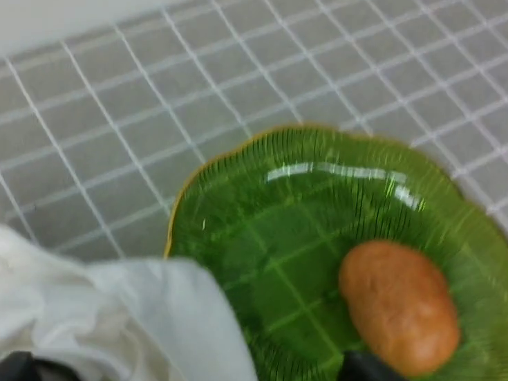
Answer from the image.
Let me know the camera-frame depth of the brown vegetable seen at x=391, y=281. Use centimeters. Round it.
39 centimeters.
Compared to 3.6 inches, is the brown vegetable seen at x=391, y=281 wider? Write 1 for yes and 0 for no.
0
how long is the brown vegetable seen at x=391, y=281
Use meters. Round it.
0.09 meters.
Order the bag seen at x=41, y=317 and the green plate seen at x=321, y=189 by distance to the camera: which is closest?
The bag.
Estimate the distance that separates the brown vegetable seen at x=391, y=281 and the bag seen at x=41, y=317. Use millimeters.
254 millimeters.
